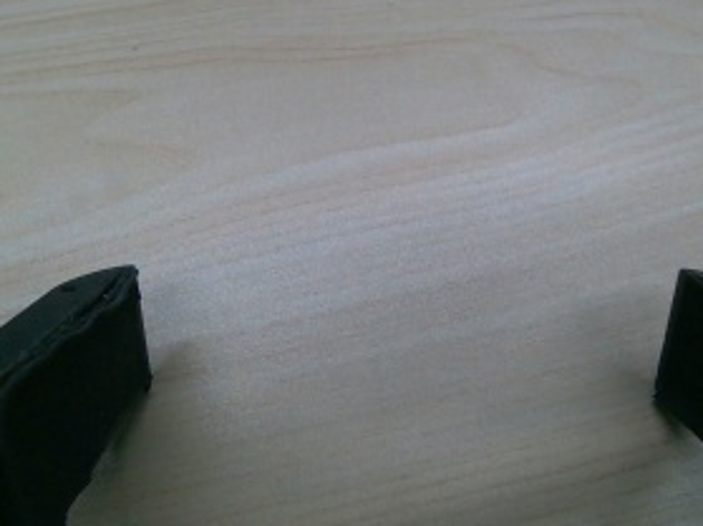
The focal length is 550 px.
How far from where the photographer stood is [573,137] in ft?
0.414

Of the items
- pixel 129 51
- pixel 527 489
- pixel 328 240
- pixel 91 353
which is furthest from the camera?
pixel 129 51

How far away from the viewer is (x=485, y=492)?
9.4 cm

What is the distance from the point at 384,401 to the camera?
0.101 m

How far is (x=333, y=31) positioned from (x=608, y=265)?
0.089 m

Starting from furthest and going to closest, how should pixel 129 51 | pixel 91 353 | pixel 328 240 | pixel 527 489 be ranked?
pixel 129 51, pixel 328 240, pixel 527 489, pixel 91 353

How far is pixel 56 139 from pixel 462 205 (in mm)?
94

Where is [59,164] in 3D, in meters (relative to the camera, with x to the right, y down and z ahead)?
(-0.066, -0.022, 0.124)

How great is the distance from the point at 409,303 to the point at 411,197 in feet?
0.081

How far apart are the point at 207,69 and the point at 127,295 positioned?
3.02 inches

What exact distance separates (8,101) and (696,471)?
6.55 inches

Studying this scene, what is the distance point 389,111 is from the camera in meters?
0.130

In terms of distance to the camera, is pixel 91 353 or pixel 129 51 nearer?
pixel 91 353

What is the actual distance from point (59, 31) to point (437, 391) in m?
0.131

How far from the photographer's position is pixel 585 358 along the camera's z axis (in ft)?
0.340

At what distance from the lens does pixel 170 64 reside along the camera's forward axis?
5.39 inches

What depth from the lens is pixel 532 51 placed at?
0.452ft

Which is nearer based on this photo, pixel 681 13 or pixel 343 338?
pixel 343 338

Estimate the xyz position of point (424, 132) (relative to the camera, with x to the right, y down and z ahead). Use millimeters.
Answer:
(17, -30, 127)

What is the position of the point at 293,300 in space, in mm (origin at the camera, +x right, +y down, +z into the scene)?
(-12, 8, 109)

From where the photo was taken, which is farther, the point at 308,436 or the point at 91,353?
the point at 308,436

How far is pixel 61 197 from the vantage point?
0.120 meters

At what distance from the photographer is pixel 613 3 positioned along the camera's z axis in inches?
5.72
